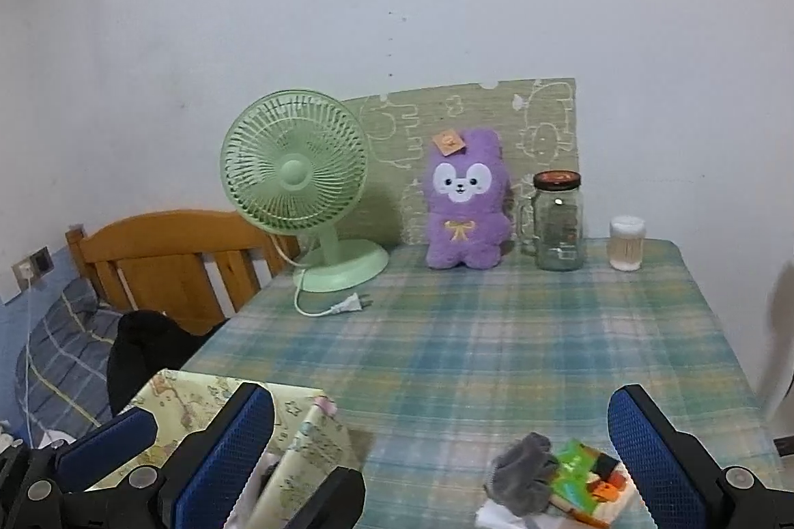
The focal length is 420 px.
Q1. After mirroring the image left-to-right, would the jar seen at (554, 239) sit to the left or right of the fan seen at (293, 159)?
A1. left

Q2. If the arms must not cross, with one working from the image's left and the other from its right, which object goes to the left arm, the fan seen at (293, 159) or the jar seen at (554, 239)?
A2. the fan

